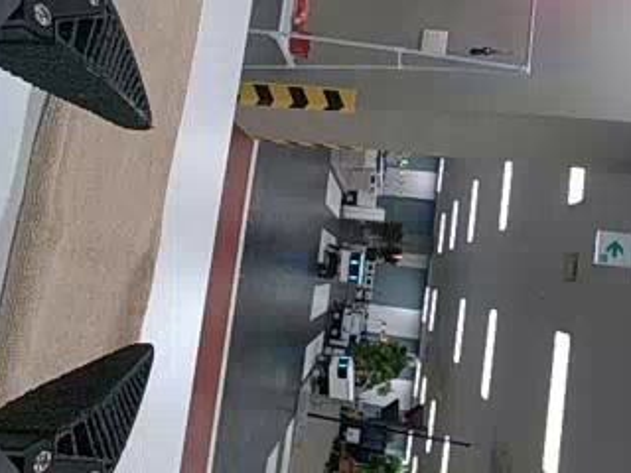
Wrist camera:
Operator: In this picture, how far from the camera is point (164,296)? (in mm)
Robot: ~497 mm
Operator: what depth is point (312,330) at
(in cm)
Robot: ~703.8 cm
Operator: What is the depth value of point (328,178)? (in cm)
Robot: ~688.6 cm
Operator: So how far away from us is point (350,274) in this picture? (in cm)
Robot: ~720.6 cm
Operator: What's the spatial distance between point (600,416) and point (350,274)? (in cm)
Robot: ~447.9 cm
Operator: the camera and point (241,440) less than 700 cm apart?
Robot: yes
